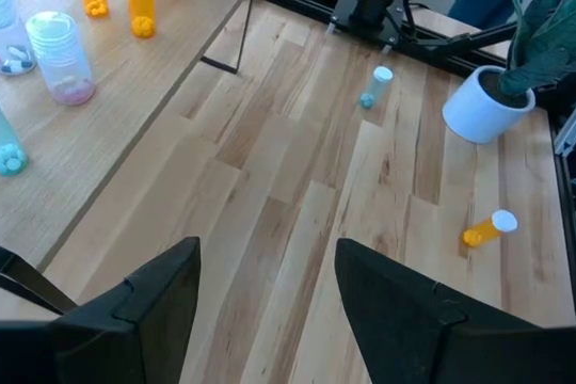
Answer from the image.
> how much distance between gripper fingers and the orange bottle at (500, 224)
The fingertips are 0.41 meters from the orange bottle at (500, 224).
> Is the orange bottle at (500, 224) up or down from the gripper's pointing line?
To aim directly at the orange bottle at (500, 224), the end effector must shift, in its own frame, down.
